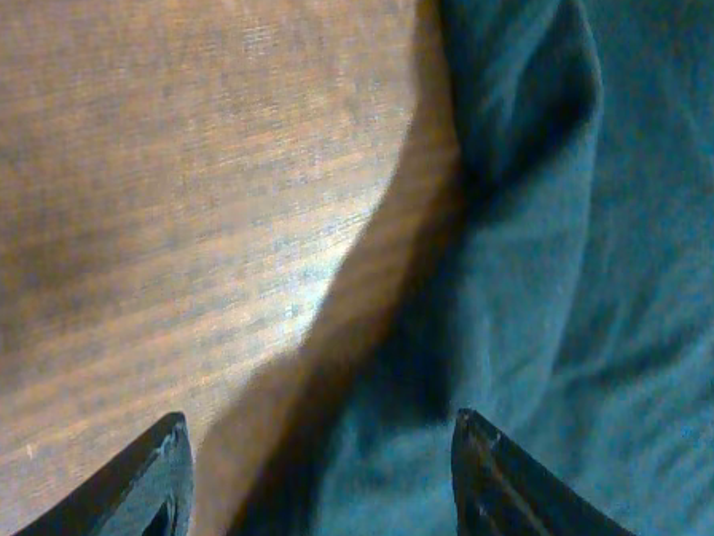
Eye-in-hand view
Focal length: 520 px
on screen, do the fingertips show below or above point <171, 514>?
Above
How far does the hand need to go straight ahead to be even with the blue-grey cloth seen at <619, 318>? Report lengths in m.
0.11 m
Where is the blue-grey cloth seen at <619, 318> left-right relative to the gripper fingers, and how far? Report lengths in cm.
Right: 12 cm
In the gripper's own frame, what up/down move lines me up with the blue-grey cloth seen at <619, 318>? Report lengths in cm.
Down: 4 cm
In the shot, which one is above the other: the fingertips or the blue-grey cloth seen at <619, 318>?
The blue-grey cloth seen at <619, 318>
